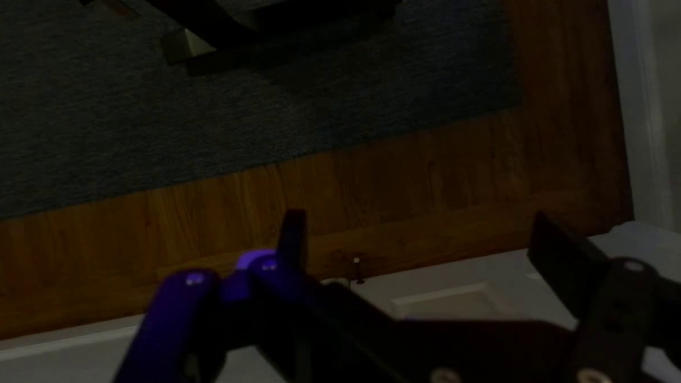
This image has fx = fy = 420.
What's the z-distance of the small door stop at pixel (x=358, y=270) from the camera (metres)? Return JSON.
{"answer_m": 1.26}
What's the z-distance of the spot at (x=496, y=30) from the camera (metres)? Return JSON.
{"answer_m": 1.19}
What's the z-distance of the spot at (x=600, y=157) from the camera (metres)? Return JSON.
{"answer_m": 1.23}
